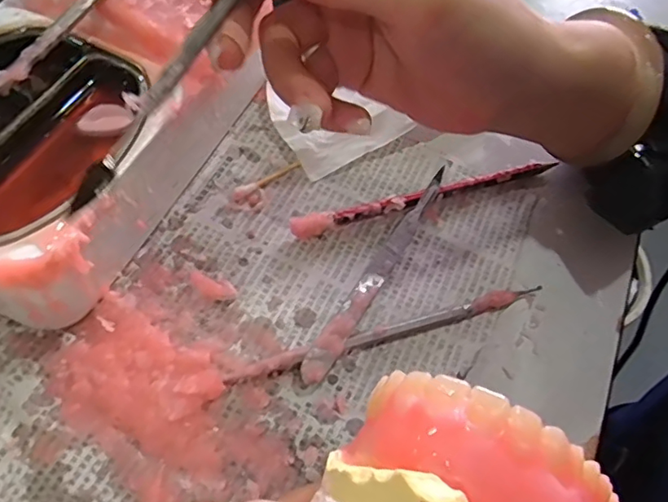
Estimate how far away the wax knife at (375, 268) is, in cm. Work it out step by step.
Edges: (445, 166), (301, 379)
True size across the view ~ 12.3 cm
Apparent size = sqrt((445 - 301)**2 + (379 - 166)**2) = 257 px
Focal length ~ 540 px
Depth = focal length * true size / apparent size = 540 * 12.3 / 257 = 25.8 cm
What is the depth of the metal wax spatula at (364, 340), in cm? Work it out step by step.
Edges: (227, 382), (539, 289)
True size across the view ~ 14.9 cm
Apparent size = sqrt((539 - 227)**2 + (382 - 289)**2) = 326 px
Depth = focal length * true size / apparent size = 540 * 14.9 / 326 = 24.7 cm
